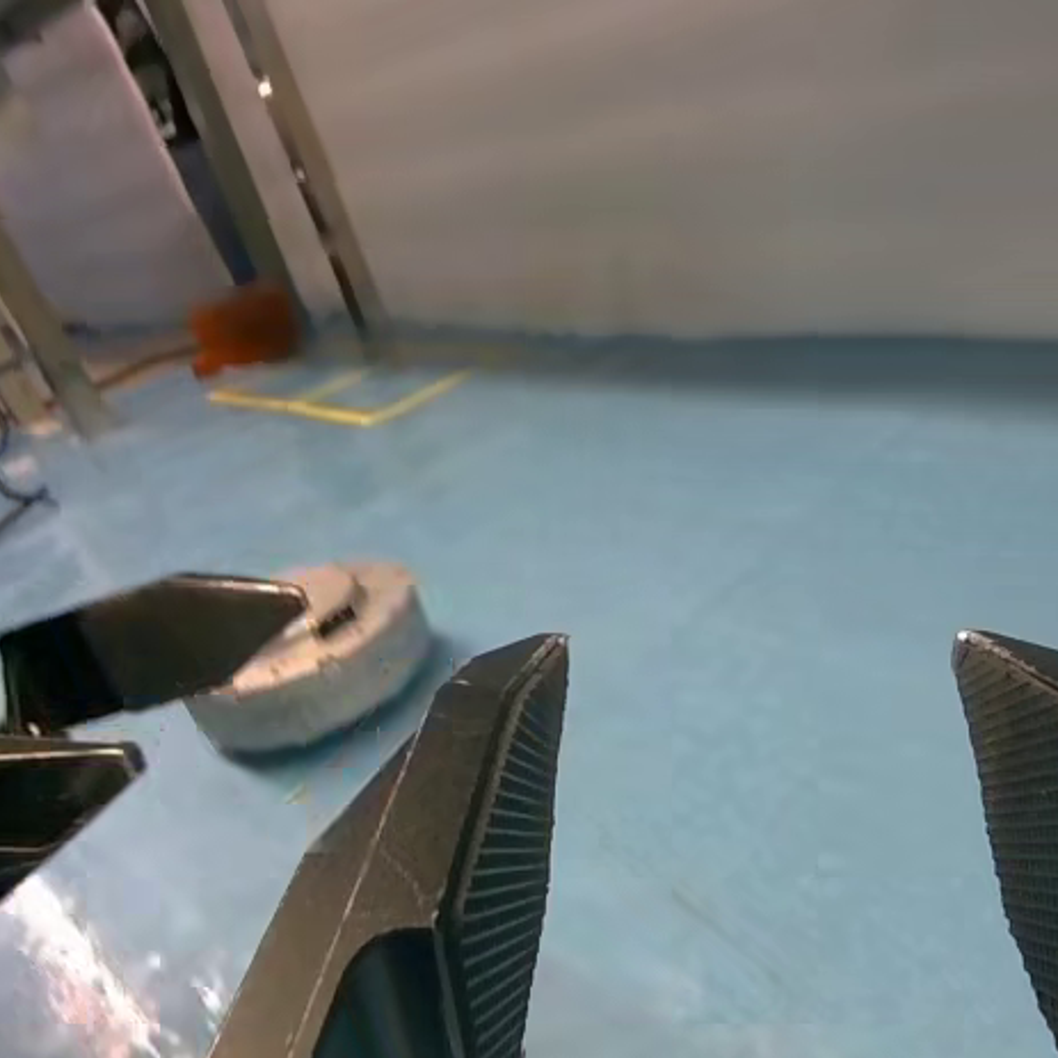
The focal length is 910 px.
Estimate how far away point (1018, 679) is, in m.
0.088
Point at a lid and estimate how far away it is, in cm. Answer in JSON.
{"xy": [334, 618], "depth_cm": 35.1}
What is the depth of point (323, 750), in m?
0.343
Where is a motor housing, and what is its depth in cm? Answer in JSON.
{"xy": [316, 666], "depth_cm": 33.1}
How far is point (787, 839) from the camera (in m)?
0.265
